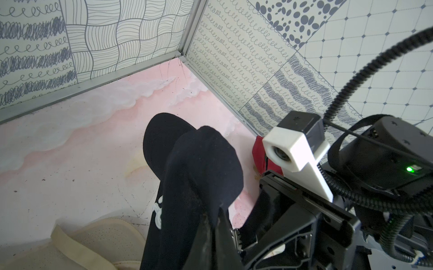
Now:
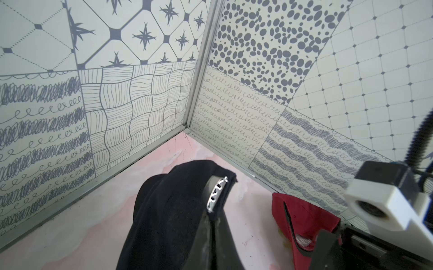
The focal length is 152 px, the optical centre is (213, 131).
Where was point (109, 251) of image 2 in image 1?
[96, 153]
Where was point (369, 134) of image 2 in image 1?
[365, 98]
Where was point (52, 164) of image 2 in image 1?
[21, 50]
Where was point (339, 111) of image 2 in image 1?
[347, 68]
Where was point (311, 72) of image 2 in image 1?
[339, 12]
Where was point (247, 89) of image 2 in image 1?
[260, 19]
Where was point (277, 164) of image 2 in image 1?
[267, 113]
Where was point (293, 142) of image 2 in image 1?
[290, 93]
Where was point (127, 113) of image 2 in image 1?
[113, 10]
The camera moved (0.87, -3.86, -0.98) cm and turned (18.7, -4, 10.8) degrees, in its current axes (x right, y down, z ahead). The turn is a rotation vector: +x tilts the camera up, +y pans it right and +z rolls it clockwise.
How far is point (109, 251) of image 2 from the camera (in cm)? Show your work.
In image 1: (96, 153)
Lens distortion: small, but non-square pixels can throw off triangulation
Depth by eye ≈ 29.4 cm
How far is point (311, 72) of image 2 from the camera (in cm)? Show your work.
In image 1: (339, 12)
Lens distortion: small, but non-square pixels can throw off triangulation
Depth by eye ≈ 44.0 cm
